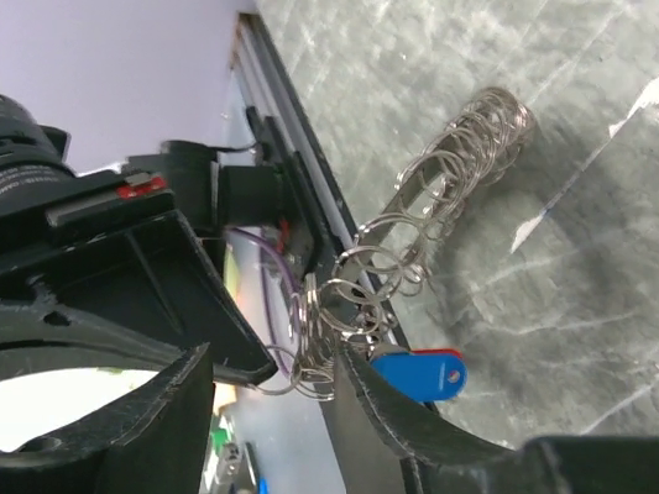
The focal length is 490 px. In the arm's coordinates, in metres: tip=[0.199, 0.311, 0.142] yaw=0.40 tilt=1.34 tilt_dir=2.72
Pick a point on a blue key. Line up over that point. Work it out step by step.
Blue key: pixel (425, 377)
Spot straight below the gripper: (590, 332)
Offset right in the picture ≈ -0.045 m
Offset up in the picture ≈ -0.026 m
Picture right, in the arm's axes = (cos(yaw), sin(yaw)) = (cos(0.40), sin(0.40)) = (0.921, 0.389)
Picture up, in the arm's axes = (-sin(yaw), cos(yaw)) = (-0.389, 0.921)
Move = offset right * picture right + offset up * picture up = -0.045 * (0.921, 0.389) + (-0.026) * (-0.389, 0.921) = (-0.031, -0.041) m
Target = tip + move = (0.199, 0.311) + (-0.031, -0.041) = (0.168, 0.270) m
Distance to move = sqrt((-0.031)^2 + (-0.041)^2) = 0.051 m
Lined up before the move (within 0.02 m)? 0.051 >= 0.02, so no
